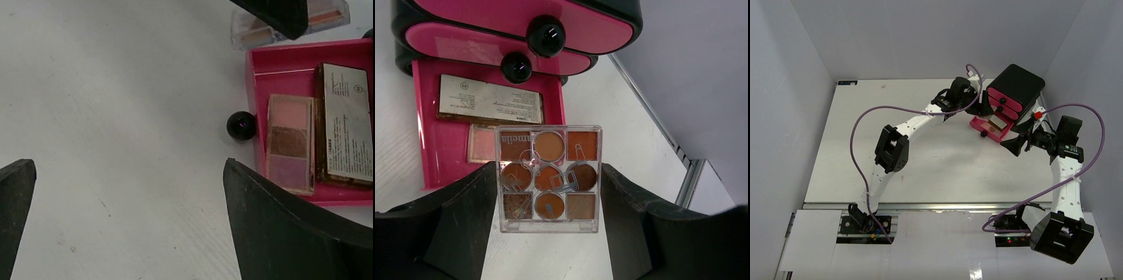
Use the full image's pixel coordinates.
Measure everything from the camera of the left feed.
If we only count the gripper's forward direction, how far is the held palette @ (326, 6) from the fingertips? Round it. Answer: 0.15 m forward.
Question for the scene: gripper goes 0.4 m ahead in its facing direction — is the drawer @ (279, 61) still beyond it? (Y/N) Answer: N.
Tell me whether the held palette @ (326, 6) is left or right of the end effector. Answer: Confirmed: right.
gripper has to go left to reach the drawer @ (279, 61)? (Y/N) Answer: N.
